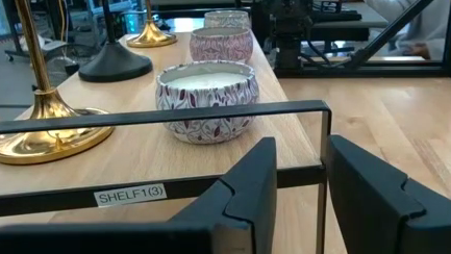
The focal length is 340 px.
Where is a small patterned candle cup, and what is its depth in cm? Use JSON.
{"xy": [218, 44], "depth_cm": 31.1}
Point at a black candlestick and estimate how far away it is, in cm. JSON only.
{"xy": [116, 65], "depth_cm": 31.2}
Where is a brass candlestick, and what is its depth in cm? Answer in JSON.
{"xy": [26, 148], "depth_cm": 17.9}
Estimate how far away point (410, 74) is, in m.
0.750
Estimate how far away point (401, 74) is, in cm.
75.1
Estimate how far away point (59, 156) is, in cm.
18.0
